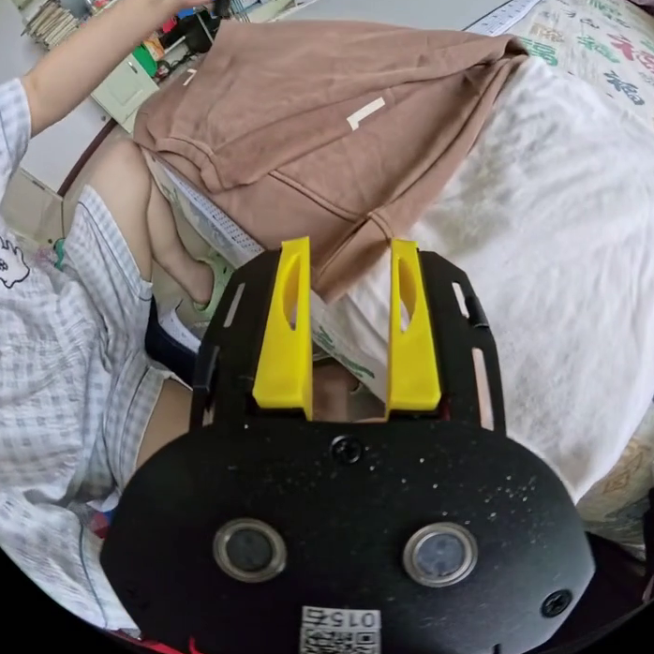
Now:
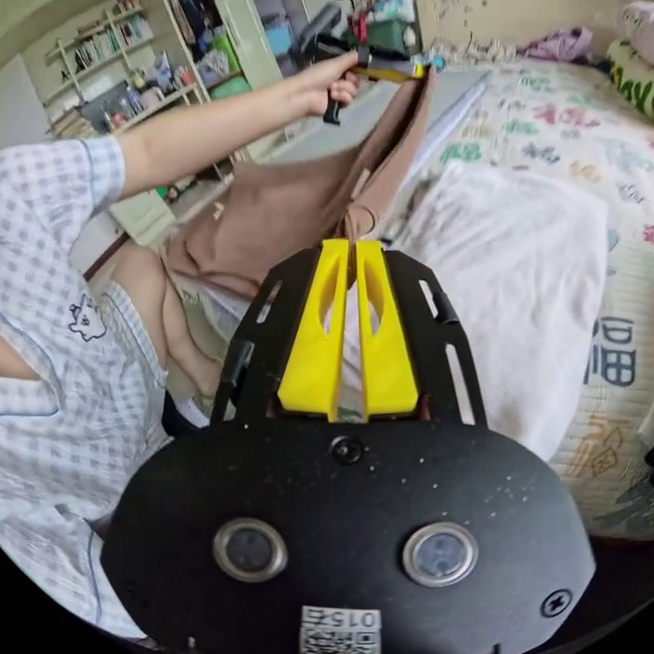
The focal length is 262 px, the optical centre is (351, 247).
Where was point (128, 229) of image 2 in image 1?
[115, 114]
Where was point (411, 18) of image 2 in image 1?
out of view
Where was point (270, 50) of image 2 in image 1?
out of view
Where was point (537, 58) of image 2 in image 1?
out of view
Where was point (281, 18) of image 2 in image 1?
out of view
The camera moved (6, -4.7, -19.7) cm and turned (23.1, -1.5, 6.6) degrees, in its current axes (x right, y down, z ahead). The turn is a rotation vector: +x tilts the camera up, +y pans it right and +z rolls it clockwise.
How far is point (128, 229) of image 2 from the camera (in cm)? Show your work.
Same point in image 1: (115, 114)
Lens distortion: too large to triangulate
Depth: about 241.4 cm
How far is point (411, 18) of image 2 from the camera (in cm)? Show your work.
Same point in image 1: out of view, so can't triangulate
Depth: about 229.1 cm
